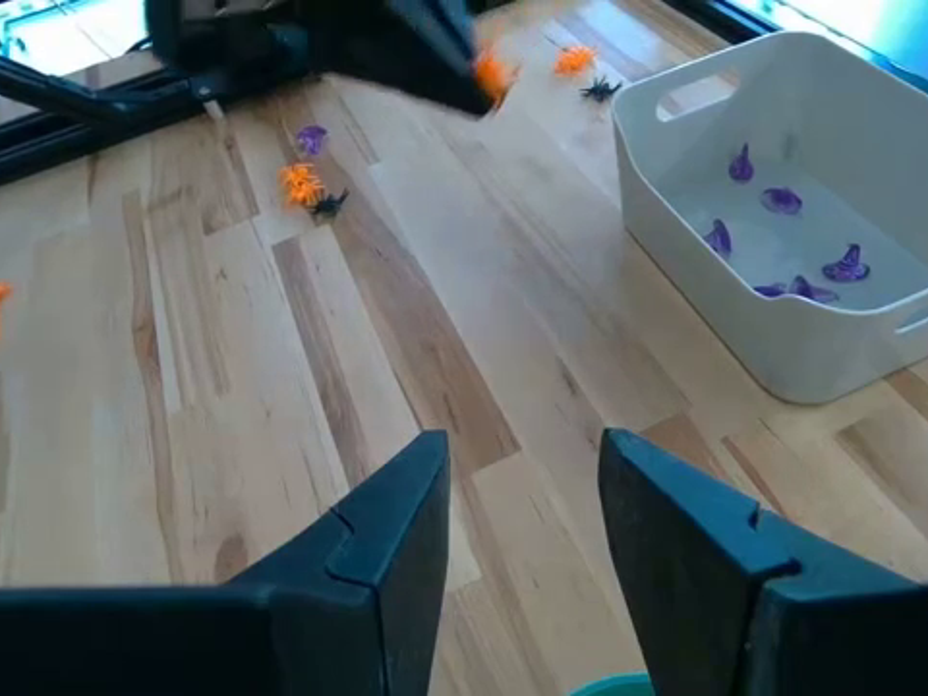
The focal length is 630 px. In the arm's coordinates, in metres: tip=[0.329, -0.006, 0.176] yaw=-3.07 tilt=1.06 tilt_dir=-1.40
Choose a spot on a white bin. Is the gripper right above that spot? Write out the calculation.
White bin: pixel (915, 184)
Going straight down, the gripper lands at: (581, 688)
Offset right in the image ≈ 0.206 m
Offset up in the image ≈ 0.227 m
Image right, in the arm's axes = (cos(yaw), sin(yaw)) = (cos(-3.07), sin(-3.07)) = (-0.997, -0.072)
Image up, in the arm's axes = (-sin(yaw), cos(yaw)) = (0.072, -0.997)
Move = offset right × image right + offset up × image up = 0.206 × (-0.997, -0.072) + 0.227 × (0.072, -0.997) = (-0.189, -0.241) m
New position = tip + move = (0.329, -0.006) + (-0.189, -0.241) = (0.140, -0.247) m
Length of the move = √((-0.189)² + (-0.241)²) = 0.306 m
Lined up (within 0.02 m)? 0.306 ≥ 0.02, so no
